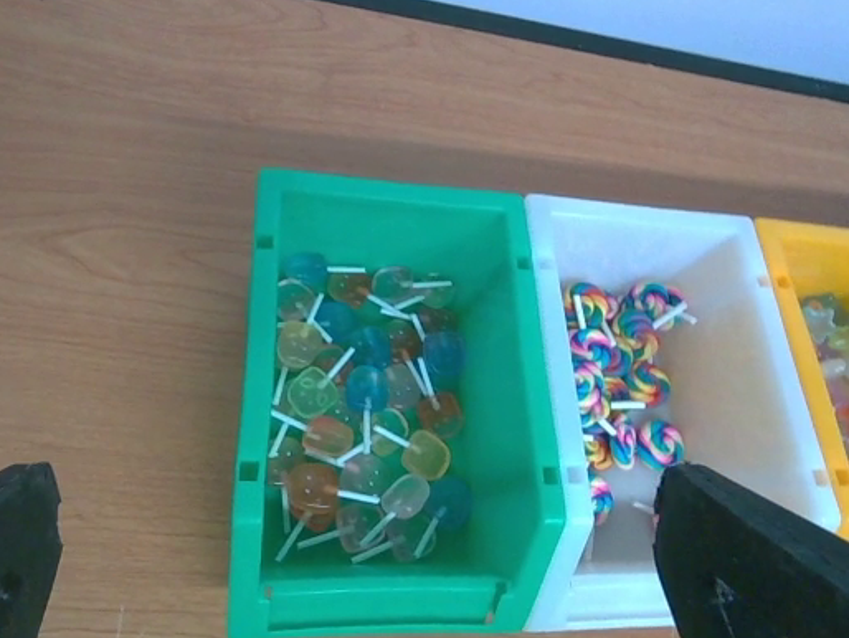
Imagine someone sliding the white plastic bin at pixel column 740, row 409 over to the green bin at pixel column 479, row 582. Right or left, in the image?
Left.
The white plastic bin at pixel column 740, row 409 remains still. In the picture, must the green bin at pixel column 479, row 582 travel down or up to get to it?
Up.
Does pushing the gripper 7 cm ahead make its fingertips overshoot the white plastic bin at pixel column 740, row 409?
No.
